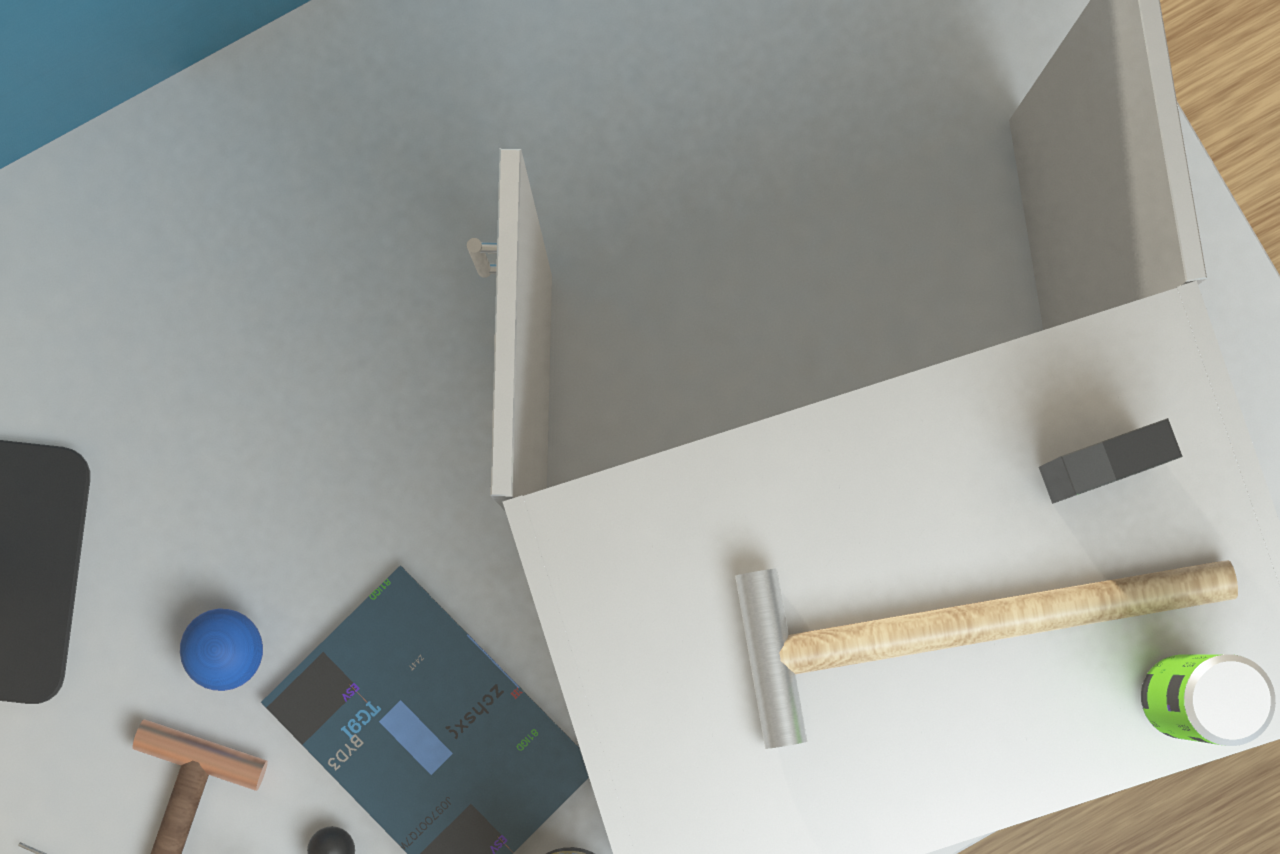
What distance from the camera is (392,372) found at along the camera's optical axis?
82.67 inches

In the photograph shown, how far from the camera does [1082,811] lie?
117.95 inches

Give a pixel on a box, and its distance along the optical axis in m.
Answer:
(1110,460), 1.475 m

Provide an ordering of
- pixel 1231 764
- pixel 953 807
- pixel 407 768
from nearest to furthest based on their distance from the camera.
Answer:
pixel 953 807 < pixel 407 768 < pixel 1231 764

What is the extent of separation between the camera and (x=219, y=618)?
6.638 ft

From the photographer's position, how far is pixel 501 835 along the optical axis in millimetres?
2049

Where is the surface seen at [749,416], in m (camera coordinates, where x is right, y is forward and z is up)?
(0.094, 2.096, 0.009)

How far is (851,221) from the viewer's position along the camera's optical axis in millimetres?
2111

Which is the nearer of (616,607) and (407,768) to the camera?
(616,607)

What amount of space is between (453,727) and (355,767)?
0.291ft

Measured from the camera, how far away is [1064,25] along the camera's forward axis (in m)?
2.127

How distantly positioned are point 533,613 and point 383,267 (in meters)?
0.325

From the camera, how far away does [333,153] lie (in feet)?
6.949

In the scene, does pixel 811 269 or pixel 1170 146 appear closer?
pixel 1170 146

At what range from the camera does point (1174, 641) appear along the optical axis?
1.550 meters

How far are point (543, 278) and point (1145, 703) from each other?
0.641 meters

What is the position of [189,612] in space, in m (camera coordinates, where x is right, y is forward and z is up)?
(-0.384, 2.081, -0.158)

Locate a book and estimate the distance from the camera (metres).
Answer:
[427, 728], 2.057 metres

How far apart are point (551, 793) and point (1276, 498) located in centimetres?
66.7
